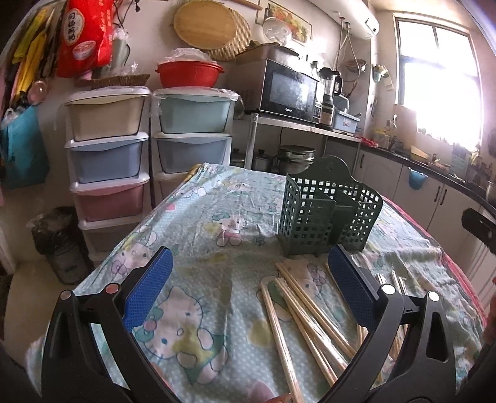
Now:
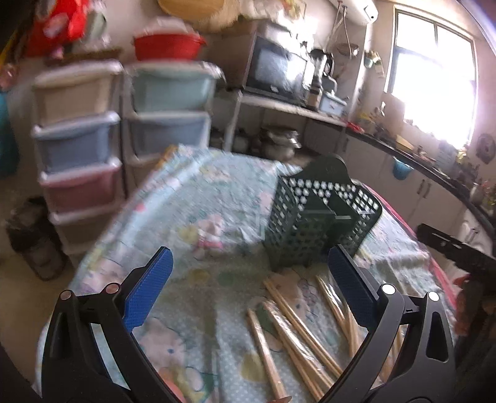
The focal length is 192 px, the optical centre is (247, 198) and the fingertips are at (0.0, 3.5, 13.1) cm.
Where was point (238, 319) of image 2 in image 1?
[251, 292]
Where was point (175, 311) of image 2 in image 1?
[196, 283]
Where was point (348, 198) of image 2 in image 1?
[352, 195]
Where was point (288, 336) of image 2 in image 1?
[297, 310]
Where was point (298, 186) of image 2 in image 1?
[305, 184]
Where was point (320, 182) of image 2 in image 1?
[325, 181]
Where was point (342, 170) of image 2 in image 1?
[343, 168]
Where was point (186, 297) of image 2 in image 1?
[207, 273]
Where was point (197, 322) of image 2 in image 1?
[214, 292]
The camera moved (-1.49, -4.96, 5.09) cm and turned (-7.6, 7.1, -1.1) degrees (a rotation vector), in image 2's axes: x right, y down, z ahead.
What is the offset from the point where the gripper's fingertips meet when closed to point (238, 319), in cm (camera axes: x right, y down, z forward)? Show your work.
Same point in image 1: (251, 292)
Lens distortion: too large to triangulate
Estimated depth: about 18.8 cm
Right of the camera: about -1.1 cm
Down from the camera: about 14.0 cm
Offset = (right, down, depth) - fingertips = (-1.1, 14.0, 18.8) - (0.0, 3.5, 13.1) = (-1.1, 10.5, 5.7) cm
If I closed now, would that point be between the fingertips? no
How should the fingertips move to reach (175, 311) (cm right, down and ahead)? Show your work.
Same point in image 1: (196, 283)
Lens distortion: too large to triangulate
Estimated depth: about 17.9 cm
Right of the camera: about -8.2 cm
Down from the camera: about 13.0 cm
Offset = (right, down, depth) - fingertips = (-8.2, 13.0, 17.9) - (0.0, 3.5, 13.1) = (-8.2, 9.5, 4.8) cm
If I closed now, would that point be between the fingertips? no
